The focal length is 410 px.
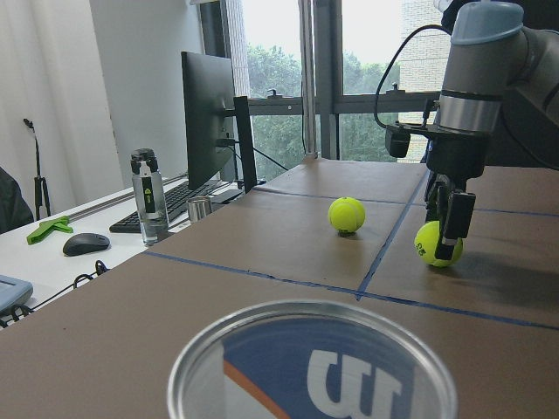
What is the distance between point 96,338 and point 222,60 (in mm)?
941

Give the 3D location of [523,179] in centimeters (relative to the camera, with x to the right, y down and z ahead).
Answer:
(61.3, -8.2, 102.0)

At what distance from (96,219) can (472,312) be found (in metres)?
1.09

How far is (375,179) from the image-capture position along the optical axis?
3.656 ft

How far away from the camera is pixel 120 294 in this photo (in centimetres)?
59.1

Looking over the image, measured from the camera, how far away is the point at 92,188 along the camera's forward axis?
2467 mm

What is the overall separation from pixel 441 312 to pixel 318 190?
1.917 ft

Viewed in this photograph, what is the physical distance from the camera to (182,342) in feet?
1.55

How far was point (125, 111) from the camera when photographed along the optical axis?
2337mm

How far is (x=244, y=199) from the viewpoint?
1011 mm

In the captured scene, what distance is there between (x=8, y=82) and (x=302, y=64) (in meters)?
2.00

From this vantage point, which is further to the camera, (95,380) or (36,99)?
(36,99)

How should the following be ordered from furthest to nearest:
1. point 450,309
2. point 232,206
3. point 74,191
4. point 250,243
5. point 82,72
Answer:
point 74,191 > point 82,72 > point 232,206 > point 250,243 > point 450,309

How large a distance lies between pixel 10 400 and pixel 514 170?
1.19 m

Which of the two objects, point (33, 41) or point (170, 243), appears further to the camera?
point (33, 41)

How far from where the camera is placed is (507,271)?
0.58 m

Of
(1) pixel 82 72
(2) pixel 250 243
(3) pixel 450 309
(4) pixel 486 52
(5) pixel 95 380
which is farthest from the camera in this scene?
(1) pixel 82 72

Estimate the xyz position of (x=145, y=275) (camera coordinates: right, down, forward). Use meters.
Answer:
(-0.213, 0.101, 0.645)

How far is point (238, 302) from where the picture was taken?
55.1 cm

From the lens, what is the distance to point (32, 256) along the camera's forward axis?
997 millimetres

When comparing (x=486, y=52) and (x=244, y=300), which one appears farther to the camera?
(x=244, y=300)

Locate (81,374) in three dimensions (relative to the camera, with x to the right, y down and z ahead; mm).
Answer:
(-211, 173, 432)

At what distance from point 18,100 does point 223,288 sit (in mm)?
2446
